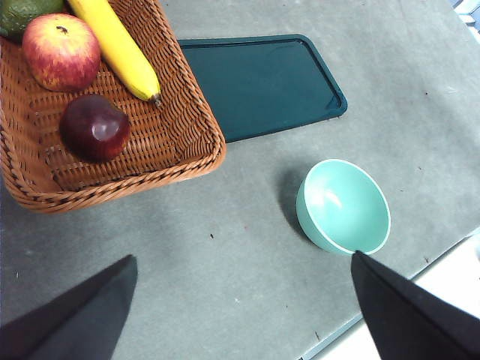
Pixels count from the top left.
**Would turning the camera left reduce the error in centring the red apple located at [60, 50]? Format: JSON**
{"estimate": "yes"}

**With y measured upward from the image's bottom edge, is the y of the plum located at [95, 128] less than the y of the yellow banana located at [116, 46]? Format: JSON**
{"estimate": "yes"}

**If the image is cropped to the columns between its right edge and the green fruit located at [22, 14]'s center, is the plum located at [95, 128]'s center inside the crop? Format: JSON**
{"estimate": "yes"}

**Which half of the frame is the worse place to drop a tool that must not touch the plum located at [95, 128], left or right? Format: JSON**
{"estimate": "left"}

